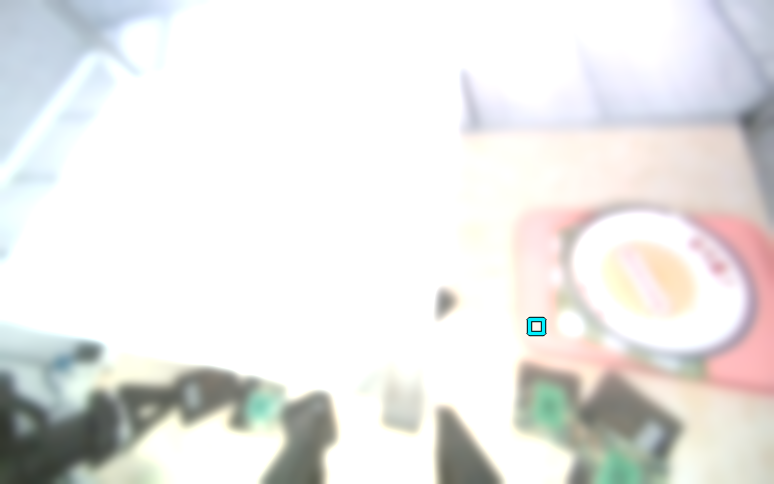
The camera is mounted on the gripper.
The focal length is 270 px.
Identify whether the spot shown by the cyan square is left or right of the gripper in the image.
right
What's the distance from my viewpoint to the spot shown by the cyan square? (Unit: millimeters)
392
